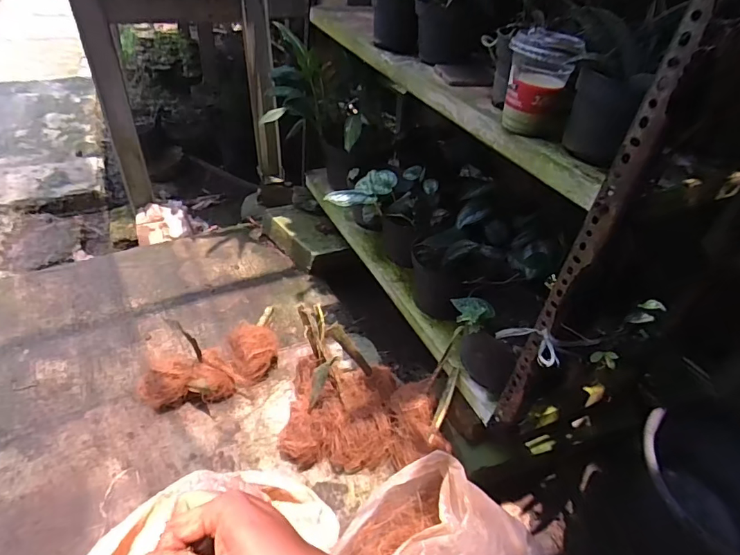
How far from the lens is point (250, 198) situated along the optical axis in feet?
5.047

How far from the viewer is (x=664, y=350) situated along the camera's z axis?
98.9cm

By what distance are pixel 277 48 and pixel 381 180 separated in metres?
0.623

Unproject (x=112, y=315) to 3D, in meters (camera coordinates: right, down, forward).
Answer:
(-0.621, 0.091, 1.112)

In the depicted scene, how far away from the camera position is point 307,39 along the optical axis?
116.2 cm

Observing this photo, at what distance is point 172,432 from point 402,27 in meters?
0.876

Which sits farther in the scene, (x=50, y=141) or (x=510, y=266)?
(x=50, y=141)

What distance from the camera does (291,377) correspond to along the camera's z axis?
39.68 inches

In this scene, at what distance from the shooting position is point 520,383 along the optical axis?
0.698 meters

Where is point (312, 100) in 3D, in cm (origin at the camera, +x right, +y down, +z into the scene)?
(-15.3, -47.1, 122.7)

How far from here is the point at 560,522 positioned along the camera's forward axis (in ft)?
3.069

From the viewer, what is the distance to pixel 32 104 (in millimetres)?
2044

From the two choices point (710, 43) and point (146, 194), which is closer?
point (710, 43)

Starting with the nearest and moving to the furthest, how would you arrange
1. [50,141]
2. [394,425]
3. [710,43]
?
1. [710,43]
2. [394,425]
3. [50,141]

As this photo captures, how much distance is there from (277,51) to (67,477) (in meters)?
1.163

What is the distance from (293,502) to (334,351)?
15.24 inches

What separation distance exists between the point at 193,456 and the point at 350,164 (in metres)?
0.880

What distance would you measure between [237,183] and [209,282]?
2.699ft

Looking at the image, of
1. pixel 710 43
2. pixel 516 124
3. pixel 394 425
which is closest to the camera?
pixel 710 43

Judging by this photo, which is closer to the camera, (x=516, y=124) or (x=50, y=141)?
(x=516, y=124)

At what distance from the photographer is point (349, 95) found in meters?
1.263

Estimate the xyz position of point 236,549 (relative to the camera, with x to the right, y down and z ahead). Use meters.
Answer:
(-0.089, 0.181, 0.307)

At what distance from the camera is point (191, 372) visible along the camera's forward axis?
2.993ft
